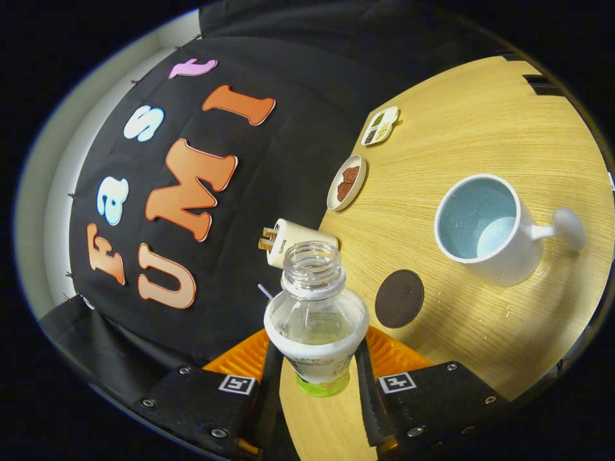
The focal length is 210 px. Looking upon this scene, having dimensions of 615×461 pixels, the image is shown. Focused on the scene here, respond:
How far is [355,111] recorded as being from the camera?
30.50 inches

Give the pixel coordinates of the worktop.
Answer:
(480, 128)

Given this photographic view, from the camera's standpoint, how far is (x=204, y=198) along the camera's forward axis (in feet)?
2.300

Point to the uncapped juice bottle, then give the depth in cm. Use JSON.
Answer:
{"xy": [316, 319], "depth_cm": 9.8}

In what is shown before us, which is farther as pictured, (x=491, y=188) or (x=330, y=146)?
(x=330, y=146)

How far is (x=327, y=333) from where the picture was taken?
9.5 cm

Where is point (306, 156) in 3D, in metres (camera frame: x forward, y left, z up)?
(0.760, 0.006, 0.325)

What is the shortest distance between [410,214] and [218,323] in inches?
34.45

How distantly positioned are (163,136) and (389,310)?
1007 millimetres

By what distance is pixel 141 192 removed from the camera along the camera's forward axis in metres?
0.642

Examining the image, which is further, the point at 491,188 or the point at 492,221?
the point at 492,221

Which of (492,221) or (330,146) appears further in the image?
(330,146)

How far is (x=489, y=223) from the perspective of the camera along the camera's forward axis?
0.568 ft

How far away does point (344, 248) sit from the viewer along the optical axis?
0.523m

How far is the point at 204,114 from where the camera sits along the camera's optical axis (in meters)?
0.654

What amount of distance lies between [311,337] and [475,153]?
1.273 ft

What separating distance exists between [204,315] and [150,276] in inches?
11.96

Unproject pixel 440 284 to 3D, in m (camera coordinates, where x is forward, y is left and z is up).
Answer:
(0.243, -0.186, -0.086)

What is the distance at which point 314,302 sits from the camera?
0.319ft
